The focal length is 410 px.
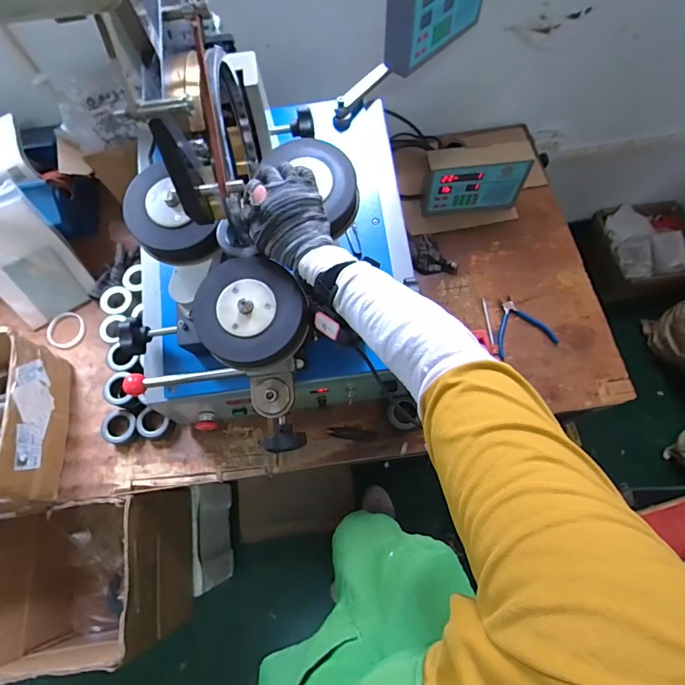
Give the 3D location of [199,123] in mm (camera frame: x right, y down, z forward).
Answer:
(-152, -233, 435)

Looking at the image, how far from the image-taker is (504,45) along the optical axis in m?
0.915

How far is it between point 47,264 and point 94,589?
0.804m

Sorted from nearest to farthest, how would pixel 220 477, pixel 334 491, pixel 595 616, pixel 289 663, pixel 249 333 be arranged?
pixel 595 616
pixel 249 333
pixel 289 663
pixel 220 477
pixel 334 491

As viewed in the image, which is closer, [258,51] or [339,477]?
[258,51]

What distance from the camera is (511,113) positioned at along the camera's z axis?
1062 millimetres

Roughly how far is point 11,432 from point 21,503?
12.8cm

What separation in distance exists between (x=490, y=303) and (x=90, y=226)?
976 mm

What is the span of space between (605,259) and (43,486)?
68.43 inches

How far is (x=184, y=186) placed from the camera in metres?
0.421

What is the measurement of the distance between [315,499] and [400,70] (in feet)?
4.045

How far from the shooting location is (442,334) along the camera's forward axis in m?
0.337

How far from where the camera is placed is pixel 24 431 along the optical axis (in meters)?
0.730

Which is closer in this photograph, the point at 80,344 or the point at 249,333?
the point at 249,333

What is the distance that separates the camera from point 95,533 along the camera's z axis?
40.61 inches

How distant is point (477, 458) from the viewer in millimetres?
245

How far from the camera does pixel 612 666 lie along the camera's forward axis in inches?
5.56

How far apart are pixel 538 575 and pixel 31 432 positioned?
0.871 metres

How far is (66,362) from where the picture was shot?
899 millimetres

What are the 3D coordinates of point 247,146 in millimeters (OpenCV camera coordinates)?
(-149, -309, 644)

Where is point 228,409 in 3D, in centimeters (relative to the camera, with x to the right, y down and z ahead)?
(-21.6, 12.7, 77.5)

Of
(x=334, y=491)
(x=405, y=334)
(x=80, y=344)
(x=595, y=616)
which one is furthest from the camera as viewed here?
(x=334, y=491)

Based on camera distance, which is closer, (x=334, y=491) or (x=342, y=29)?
(x=342, y=29)
